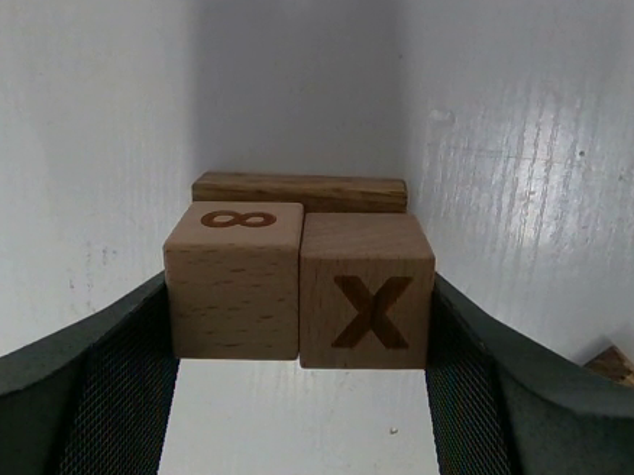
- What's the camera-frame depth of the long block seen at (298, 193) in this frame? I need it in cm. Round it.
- 15 cm.
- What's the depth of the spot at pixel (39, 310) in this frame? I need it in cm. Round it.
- 19 cm.
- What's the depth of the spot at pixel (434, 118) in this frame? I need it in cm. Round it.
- 16 cm.
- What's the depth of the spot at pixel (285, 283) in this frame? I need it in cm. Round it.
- 13 cm.
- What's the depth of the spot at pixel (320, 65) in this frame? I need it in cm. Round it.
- 15 cm.
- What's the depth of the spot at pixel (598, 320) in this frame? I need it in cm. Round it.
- 17 cm.
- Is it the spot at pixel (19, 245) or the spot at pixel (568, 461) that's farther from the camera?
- The spot at pixel (19, 245).
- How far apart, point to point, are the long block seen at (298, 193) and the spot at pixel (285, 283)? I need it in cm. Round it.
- 4 cm.
